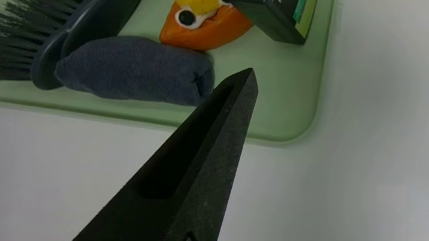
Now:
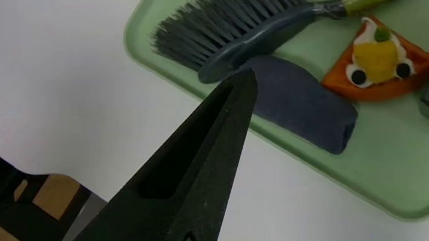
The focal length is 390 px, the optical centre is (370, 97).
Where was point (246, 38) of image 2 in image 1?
[68, 25]
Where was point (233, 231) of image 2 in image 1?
hidden
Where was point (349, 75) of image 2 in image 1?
[178, 20]
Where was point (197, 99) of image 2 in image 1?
[53, 112]
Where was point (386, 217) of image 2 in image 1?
[272, 149]
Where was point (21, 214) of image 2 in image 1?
out of view
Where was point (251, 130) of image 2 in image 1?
[116, 120]
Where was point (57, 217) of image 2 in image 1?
out of view
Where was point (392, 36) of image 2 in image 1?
out of view
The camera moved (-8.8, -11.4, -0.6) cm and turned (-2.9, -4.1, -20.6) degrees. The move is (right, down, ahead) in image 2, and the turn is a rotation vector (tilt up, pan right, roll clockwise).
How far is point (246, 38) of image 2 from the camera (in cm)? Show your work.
In image 1: (68, 25)
Lens distortion: small
Corrected for the turn = (68, 25) rotated by (2.9, 4.1, 20.6) degrees = (151, -85)
Disparity in y = -85 − 38 = -123 px
Pixels from centre = -85 − 97 = -182 px
Depth = (focal length × move down − pixels from centre × move ahead) ÷ disparity = (390 × (-11.4) − (-182) × (-0.6)) ÷ (-123) = (-4446 − 109.2) ÷ (-123) = -4555.2 ÷ (-123) = 37.0 cm
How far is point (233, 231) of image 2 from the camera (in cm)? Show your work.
In image 1: hidden, so can't triangulate
Depth ≈ 38.5 cm
